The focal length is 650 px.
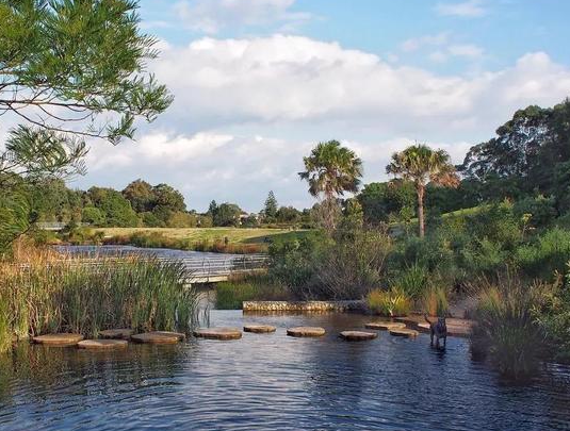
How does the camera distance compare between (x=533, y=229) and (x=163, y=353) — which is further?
(x=533, y=229)

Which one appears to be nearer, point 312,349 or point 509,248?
point 312,349

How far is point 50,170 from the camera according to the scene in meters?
6.32

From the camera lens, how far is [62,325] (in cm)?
1449

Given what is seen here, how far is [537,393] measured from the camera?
32.5ft

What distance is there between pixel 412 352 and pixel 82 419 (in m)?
7.15

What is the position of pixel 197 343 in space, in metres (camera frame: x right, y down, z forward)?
(-1.89, 2.77, 14.11)

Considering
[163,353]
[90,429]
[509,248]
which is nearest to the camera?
[90,429]

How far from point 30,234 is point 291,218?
71343mm

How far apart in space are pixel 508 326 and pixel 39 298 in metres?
9.46

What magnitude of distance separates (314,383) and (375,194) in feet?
177

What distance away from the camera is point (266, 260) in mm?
28133

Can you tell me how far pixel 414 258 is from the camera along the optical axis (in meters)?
23.0

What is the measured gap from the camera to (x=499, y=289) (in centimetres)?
1409

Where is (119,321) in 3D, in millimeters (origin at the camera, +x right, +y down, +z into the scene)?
(-3768, 2430, 14830)

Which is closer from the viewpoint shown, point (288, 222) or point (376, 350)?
point (376, 350)

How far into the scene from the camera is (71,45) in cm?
561

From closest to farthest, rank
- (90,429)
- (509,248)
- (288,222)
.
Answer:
(90,429), (509,248), (288,222)

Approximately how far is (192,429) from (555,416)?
15.4 feet

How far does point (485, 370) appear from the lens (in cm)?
1147

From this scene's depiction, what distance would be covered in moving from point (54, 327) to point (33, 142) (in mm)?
8945

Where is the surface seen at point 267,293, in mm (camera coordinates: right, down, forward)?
(-619, 2811, 23627)

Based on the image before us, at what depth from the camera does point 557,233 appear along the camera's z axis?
65.4ft
